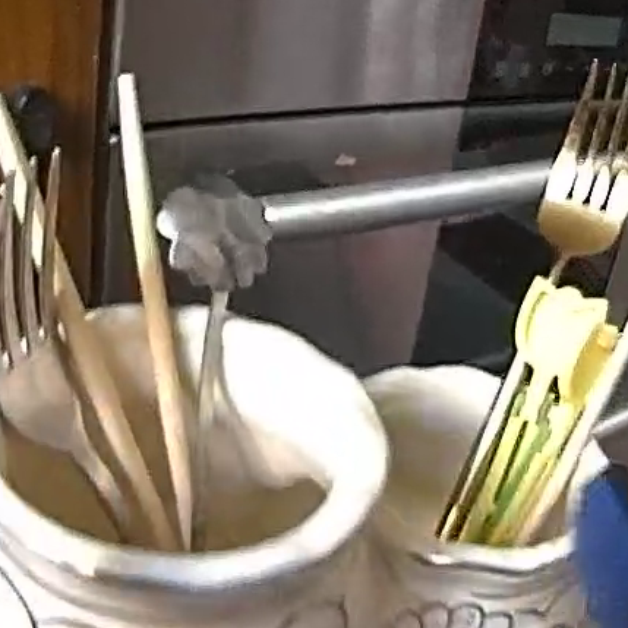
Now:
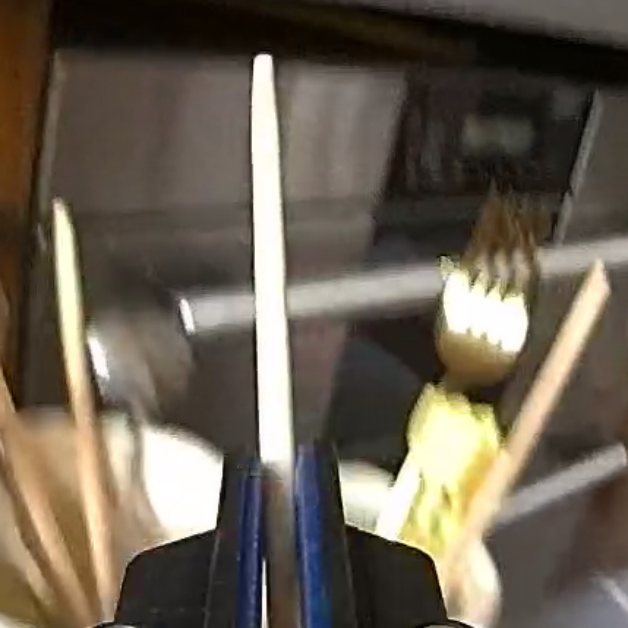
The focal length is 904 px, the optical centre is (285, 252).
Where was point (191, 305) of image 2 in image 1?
[273, 206]
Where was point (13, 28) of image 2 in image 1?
out of view
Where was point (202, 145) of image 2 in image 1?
[278, 45]
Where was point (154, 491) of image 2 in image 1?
[234, 385]
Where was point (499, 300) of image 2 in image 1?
[607, 184]
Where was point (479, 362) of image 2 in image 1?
[593, 238]
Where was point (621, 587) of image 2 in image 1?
out of view
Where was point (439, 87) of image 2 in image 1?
out of view
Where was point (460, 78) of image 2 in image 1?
out of view
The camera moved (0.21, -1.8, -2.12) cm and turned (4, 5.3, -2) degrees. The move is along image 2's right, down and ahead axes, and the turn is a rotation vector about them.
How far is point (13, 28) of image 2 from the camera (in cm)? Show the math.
In image 1: out of view, so can't triangulate
Estimated depth ~ 33.5 cm
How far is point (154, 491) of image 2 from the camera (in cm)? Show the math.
In image 1: (234, 385)
Lens distortion: too large to triangulate
Estimated depth ~ 21.7 cm
